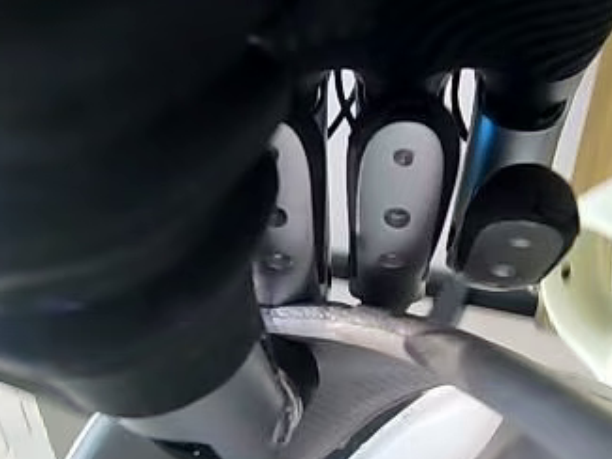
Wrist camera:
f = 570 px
the spot at (484,117) depth from viewpoint (inches)	3.9
range to the spot at (530,175) (inches)	4.1
the spot at (417,333) distance from viewpoint (inches)	4.0
depth reading for the spot at (351,181) (inches)	4.0
the spot at (492,371)/the spot at (422,283) closer to camera	spot at (492,371)
